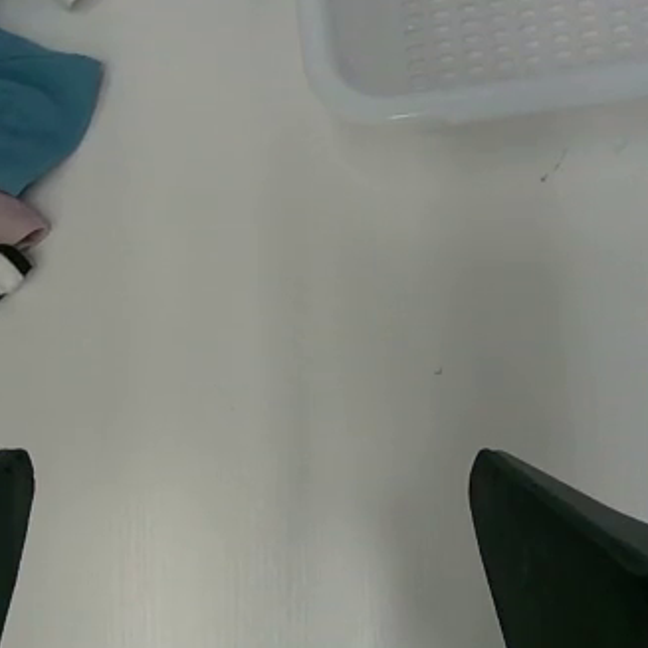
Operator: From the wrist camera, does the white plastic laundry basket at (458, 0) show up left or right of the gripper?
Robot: right
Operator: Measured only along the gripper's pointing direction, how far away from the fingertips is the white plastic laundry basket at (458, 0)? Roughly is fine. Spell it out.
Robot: fifteen inches
